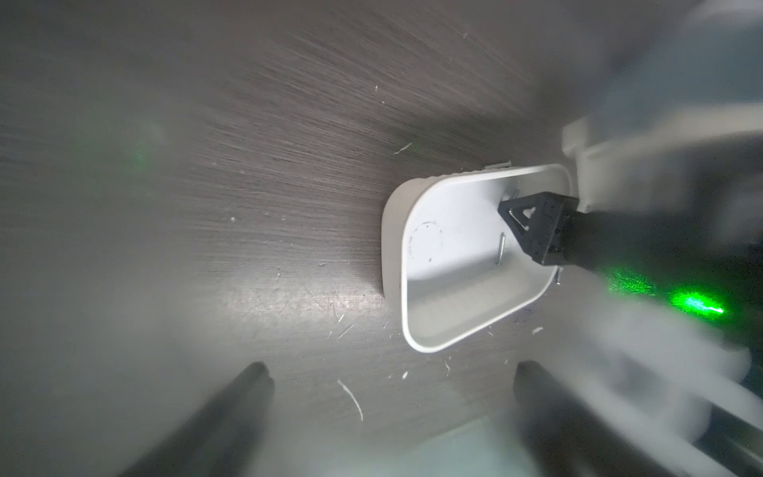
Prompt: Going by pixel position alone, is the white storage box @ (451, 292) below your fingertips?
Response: no

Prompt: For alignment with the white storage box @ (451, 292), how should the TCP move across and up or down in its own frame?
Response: 8.3cm right and 12.3cm down

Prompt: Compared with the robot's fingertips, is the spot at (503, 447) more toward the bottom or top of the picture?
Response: bottom

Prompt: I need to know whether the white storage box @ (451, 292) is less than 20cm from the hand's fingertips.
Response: no

